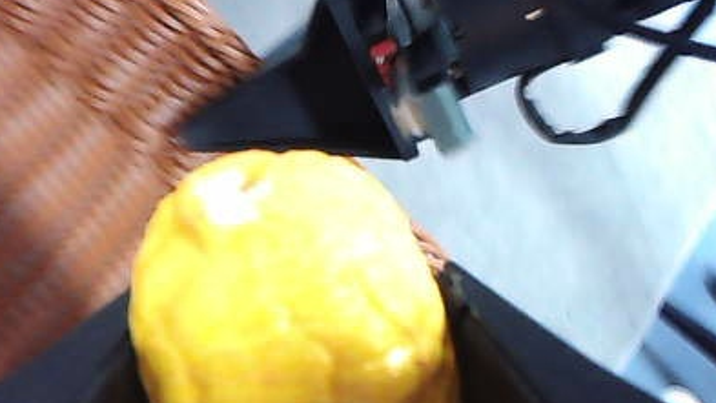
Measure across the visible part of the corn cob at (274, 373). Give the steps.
True size ≈ 5.0 cm
Opposite edges: (149, 398), (450, 339)
Size in the image = √((450 - 149)² + (398 - 339)²) = 307 px
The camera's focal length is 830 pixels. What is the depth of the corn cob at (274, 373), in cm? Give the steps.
Depth = focal length · true size / size in the image = 830 · 5.0 / 307 = 13.5 cm
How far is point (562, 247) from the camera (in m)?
0.572
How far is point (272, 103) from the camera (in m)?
0.321
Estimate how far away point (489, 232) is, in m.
0.544
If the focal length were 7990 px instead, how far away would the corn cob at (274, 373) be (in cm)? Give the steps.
Depth = focal length · true size / size in the image = 7990 · 5.0 / 307 = 130.1 cm
